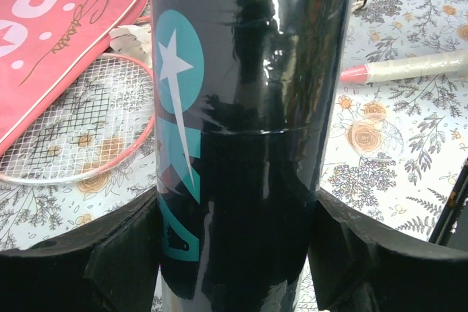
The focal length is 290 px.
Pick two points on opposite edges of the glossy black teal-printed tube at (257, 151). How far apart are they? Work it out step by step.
True size ≈ 5.6 cm
Edge pixels: (157, 151), (324, 151)
Size in pixels = 324 − 157 = 167 px
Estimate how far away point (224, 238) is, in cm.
9.7
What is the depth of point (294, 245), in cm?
10.5
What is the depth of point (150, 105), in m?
0.384
